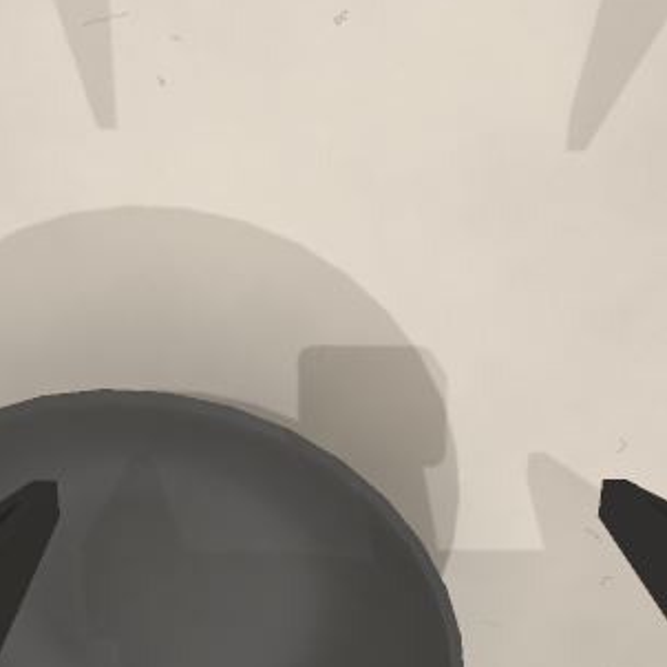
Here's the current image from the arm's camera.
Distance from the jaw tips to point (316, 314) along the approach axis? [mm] 54 mm
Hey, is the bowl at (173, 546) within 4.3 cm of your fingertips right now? No
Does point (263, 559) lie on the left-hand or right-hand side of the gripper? Left
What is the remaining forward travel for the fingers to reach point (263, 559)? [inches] 2.0 in
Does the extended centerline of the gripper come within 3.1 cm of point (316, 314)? Yes
